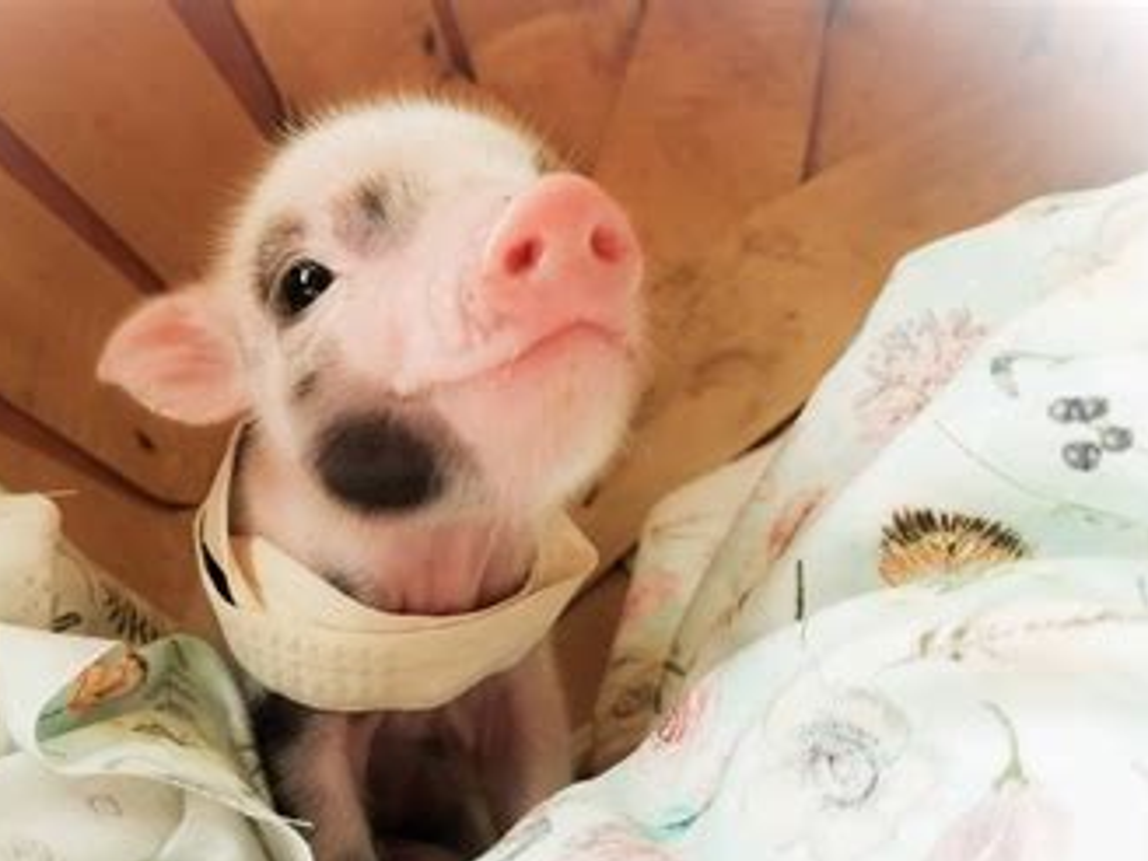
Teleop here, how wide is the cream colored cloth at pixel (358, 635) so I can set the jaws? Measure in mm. 79 mm.
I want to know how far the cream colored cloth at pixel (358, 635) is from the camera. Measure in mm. 564 mm.
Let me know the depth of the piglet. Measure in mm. 541 mm.
